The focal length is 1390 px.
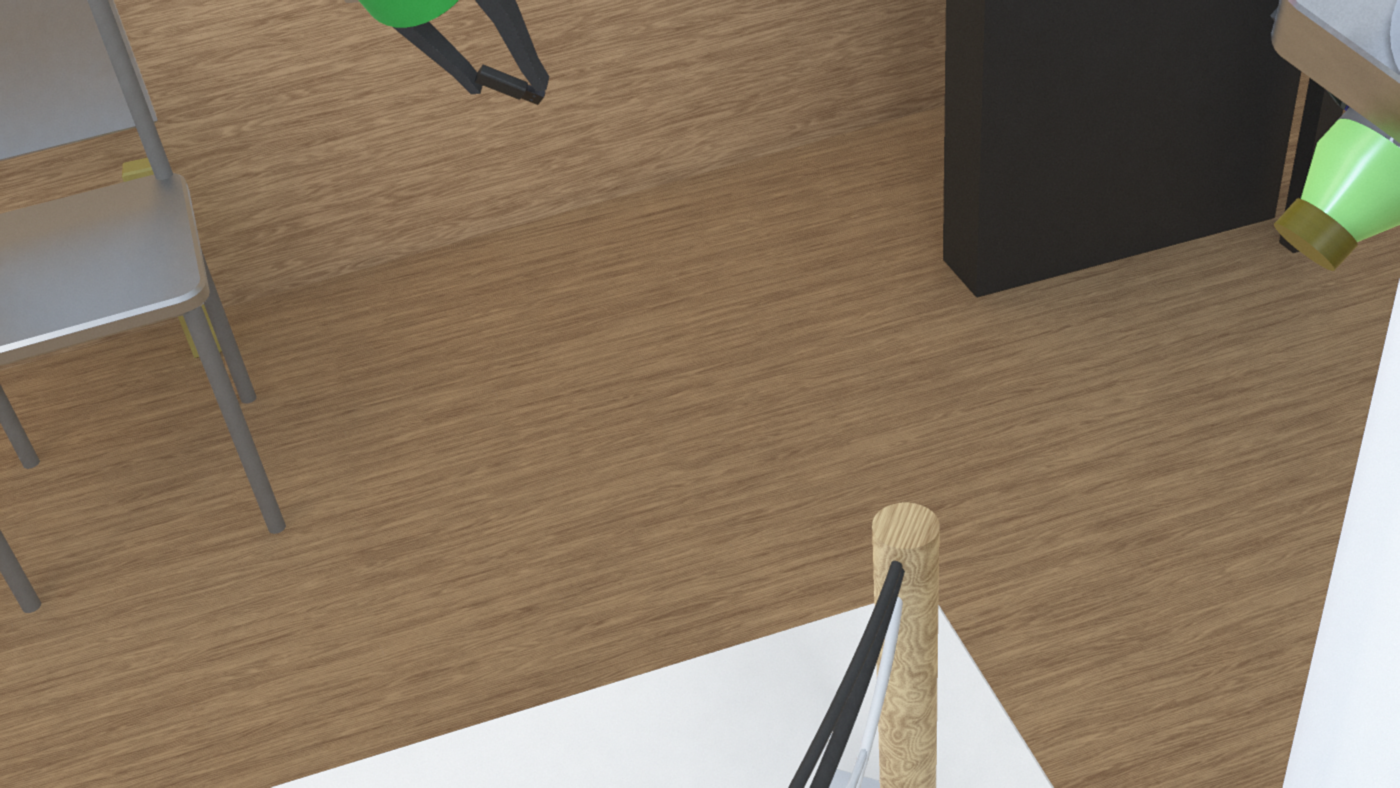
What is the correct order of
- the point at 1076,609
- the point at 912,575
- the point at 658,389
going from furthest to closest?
the point at 658,389
the point at 1076,609
the point at 912,575

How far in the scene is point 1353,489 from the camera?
0.276 m

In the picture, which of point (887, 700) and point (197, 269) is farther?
point (197, 269)

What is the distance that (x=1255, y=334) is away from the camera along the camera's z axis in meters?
2.376

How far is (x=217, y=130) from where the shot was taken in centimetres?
256.9

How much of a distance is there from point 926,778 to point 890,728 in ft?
0.141

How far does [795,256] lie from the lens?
2.713 meters

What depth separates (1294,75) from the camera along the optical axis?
246.3 cm

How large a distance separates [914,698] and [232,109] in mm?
2239

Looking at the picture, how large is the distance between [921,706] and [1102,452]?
1613 millimetres

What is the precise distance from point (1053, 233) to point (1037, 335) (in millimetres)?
205

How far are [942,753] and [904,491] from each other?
1368 millimetres

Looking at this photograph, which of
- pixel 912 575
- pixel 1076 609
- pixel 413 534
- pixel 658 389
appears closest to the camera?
pixel 912 575

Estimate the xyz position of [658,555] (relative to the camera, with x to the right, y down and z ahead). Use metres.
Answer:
(-0.063, 0.244, 2.094)

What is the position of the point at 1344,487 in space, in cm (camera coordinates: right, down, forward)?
(96.1, 13.9, 206.5)

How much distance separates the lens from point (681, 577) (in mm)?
2053

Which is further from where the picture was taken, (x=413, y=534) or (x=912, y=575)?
(x=413, y=534)

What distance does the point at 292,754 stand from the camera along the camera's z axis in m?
1.862

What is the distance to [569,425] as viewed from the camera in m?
2.364

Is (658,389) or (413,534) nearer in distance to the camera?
(413,534)

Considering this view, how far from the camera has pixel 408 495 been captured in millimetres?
2260

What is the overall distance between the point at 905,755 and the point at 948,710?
0.151 meters

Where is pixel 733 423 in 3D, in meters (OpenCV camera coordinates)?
(0.056, 0.050, 2.325)
